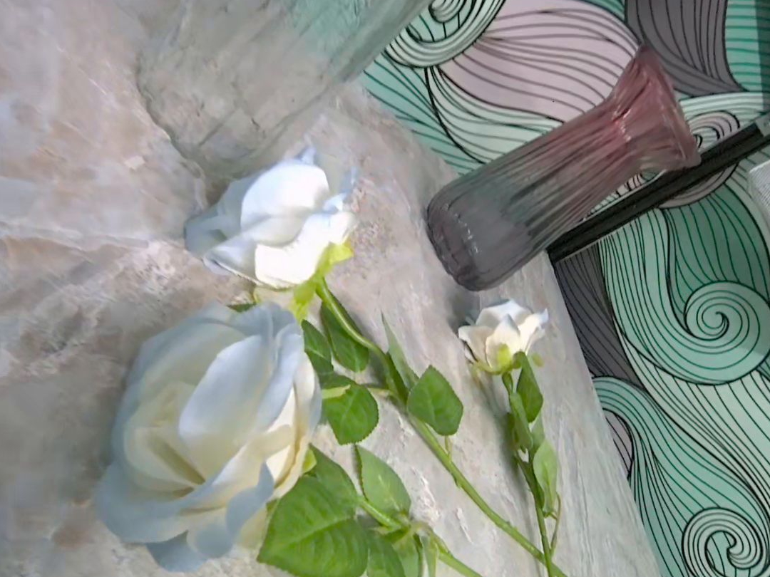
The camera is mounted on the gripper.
In the picture, if the white rose @ (219, 415) slid a little to the right, would the sideways gap between the white rose @ (219, 415) and the purple vase widen?
Options: yes | no
=> no
An instruction says 'move ___ from the purple vase to reach the white rose @ (219, 415)' in the camera's view. Which word would make it wrong, left or right?
Options: right | left
=> right
If a gradient fades the image to black at its bottom edge, which of the white rose @ (219, 415) or the purple vase would be dimmed more?
Options: the white rose | the purple vase
=> the white rose
